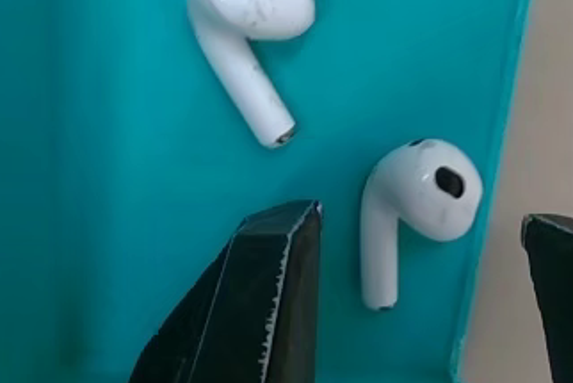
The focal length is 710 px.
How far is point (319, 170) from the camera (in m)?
0.11
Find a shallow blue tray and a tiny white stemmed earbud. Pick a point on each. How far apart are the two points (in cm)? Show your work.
Shallow blue tray: at (86, 298), depth ≈ 11.5 cm
Tiny white stemmed earbud: at (419, 211), depth ≈ 10.7 cm
Difference in the image plane ≈ 5.6 cm
Depth difference = 11.5 - 10.7 = 0.8 cm
Total distance = √(difference in the image plane² + depth difference²) = √(5.6² + 0.8²) = 5.7 cm
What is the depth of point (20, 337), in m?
0.10
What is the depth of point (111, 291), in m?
0.12
